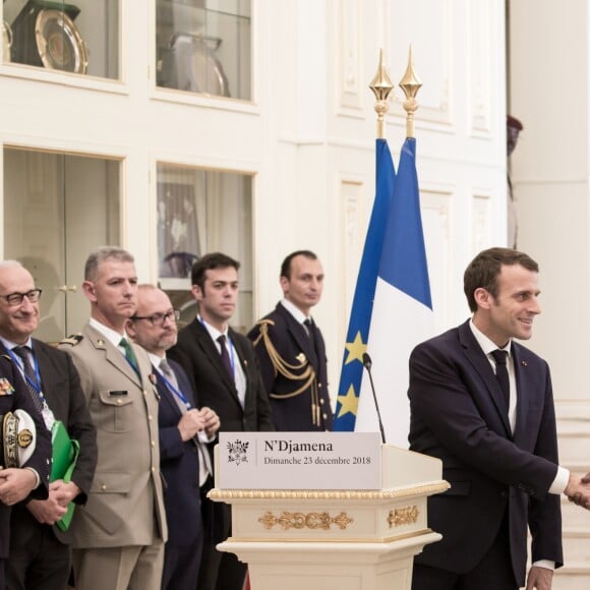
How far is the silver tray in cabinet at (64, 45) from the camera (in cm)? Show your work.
Edges: (61, 11), (61, 71)
Actual size across the view ≈ 22.9 cm
Size in the image = 71 - 11 = 60 px
Focal length ≈ 2250 px
Distance = focal length · actual size / size in the image = 2250 · 22.9 / 60 = 858.8 cm
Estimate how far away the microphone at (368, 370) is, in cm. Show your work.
Edges: (365, 352), (382, 442)
Actual size across the view ≈ 24.5 cm
Size in the image = √((382 - 365)² + (442 - 352)²) = 92 px
Distance = focal length · actual size / size in the image = 2250 · 24.5 / 92 = 599.2 cm
